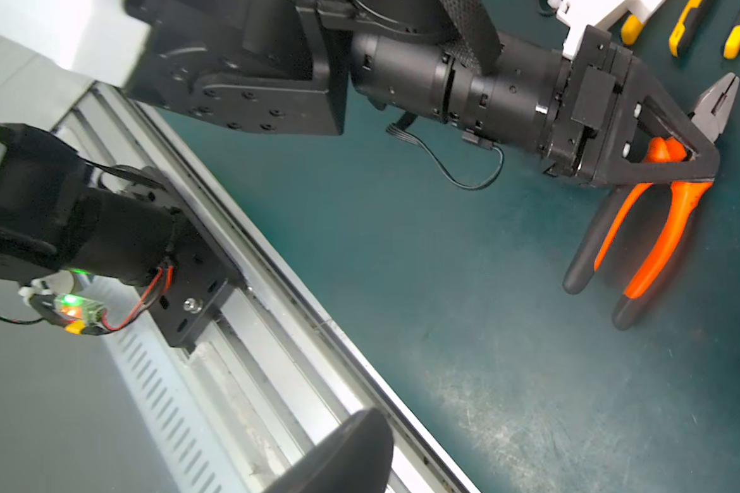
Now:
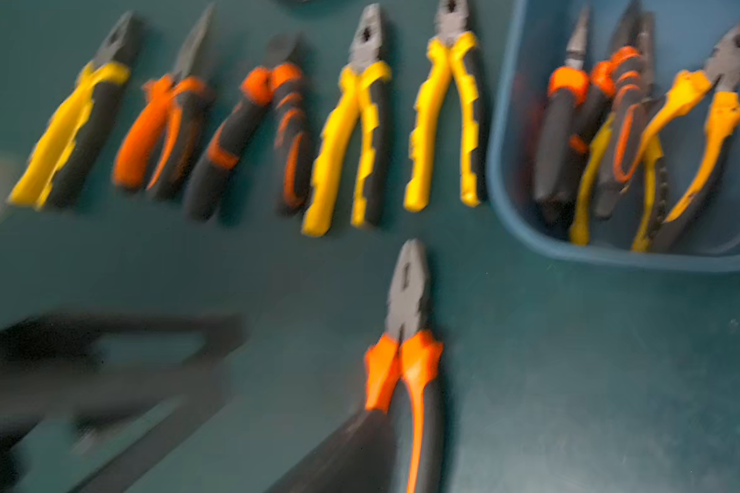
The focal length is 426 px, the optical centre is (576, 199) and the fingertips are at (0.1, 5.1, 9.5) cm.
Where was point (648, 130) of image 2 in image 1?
out of view
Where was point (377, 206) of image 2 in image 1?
[689, 39]
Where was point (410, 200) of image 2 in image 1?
[731, 43]
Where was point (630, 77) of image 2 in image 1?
out of view
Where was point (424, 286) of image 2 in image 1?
[726, 122]
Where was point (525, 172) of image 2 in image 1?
out of view
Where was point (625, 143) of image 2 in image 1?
out of view
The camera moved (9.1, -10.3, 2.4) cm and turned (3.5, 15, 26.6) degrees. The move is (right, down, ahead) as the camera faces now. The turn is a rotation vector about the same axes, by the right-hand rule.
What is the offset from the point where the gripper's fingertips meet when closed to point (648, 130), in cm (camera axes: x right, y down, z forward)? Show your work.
In image 1: out of view, so can't triangulate
Depth by eye ≈ 25.7 cm
Right of the camera ≈ 4.3 cm
Down from the camera ≈ -3.9 cm
Offset = (right, down, depth) - fingertips = (4.3, -3.9, 25.7) - (0.1, 5.1, 9.5) = (4.2, -9.0, 16.2) cm
Between the fingers? no
